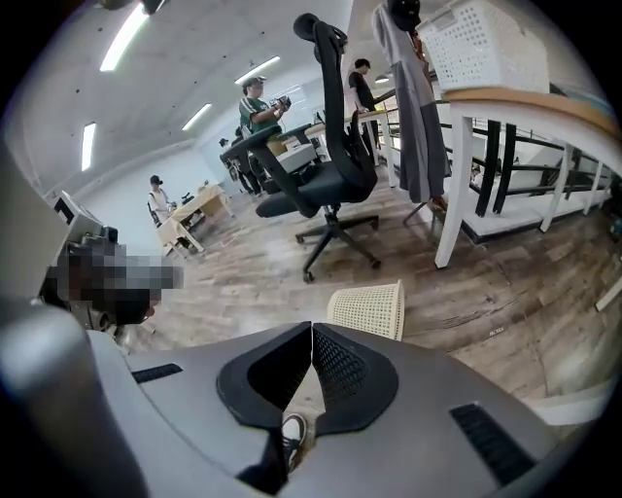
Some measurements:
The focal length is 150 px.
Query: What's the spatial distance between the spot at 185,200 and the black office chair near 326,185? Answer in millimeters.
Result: 5238 mm
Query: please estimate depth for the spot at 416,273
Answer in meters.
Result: 0.663 m
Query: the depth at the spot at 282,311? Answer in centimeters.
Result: 80.1 cm
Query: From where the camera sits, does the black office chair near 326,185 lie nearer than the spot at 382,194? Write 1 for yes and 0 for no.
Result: 1
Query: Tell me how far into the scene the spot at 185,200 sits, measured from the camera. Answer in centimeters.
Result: 360.1 cm
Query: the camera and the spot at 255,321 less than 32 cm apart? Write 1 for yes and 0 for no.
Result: 0
